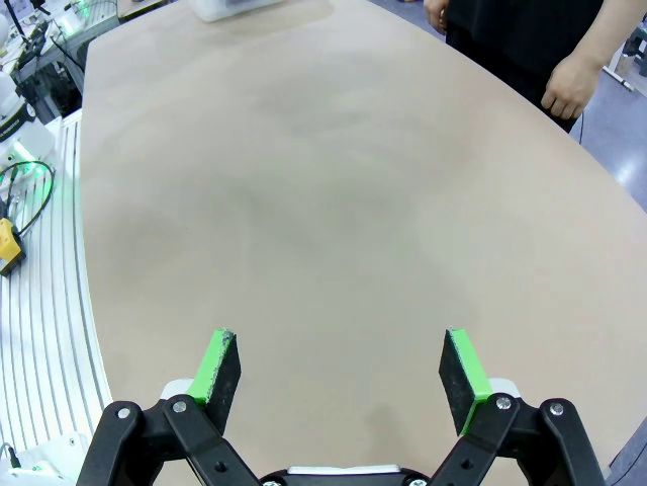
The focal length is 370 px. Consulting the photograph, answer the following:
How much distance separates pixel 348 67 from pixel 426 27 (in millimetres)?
2465

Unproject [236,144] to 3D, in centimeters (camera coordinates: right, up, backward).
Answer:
(-10.5, 12.8, -41.3)

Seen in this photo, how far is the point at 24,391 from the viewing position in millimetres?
405

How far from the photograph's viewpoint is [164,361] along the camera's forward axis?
0.28 m

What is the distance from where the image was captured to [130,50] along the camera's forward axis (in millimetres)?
620

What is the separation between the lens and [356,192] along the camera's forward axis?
0.36 m

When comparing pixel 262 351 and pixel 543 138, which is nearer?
pixel 262 351

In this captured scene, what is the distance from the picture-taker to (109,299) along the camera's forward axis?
0.32 meters

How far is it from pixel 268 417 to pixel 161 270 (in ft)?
0.57

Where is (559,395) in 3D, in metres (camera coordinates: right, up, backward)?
(0.193, -0.117, -0.241)

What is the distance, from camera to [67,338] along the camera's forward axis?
17.72 inches

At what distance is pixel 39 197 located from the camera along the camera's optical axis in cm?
62.0

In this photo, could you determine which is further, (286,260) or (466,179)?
(466,179)

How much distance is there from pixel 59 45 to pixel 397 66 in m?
1.70

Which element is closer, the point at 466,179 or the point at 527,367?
the point at 527,367

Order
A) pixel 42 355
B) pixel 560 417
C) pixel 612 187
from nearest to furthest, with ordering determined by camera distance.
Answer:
1. pixel 560 417
2. pixel 612 187
3. pixel 42 355

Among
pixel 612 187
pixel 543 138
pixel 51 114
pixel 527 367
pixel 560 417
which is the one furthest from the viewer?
pixel 51 114

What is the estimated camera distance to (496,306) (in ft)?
0.94

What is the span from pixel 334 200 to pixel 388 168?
7.2 cm

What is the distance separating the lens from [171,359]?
28.3 cm

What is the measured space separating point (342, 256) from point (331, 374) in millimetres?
105

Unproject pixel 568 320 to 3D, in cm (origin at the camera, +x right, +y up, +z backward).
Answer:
(21.8, -6.1, -27.3)

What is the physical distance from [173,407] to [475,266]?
11.19 inches
